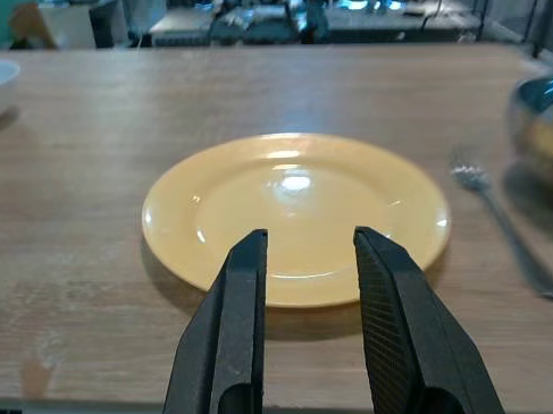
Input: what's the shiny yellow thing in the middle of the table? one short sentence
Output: It's a glossy yellow plate.
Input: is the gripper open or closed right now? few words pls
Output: It's open.
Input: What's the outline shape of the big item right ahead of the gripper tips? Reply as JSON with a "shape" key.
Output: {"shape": "oval"}
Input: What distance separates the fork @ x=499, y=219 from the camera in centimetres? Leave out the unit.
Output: 32.3
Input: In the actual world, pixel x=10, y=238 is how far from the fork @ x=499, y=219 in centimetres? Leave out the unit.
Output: 34.2
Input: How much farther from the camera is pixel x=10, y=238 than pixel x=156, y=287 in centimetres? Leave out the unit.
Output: 4.6
